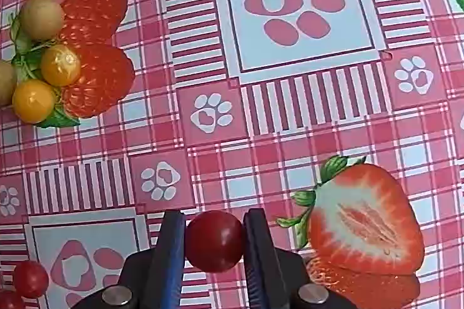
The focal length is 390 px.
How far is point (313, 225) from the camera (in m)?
0.164
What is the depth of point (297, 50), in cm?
17.5
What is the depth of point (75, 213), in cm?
18.8
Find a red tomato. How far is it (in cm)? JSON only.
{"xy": [215, 241], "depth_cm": 11.5}
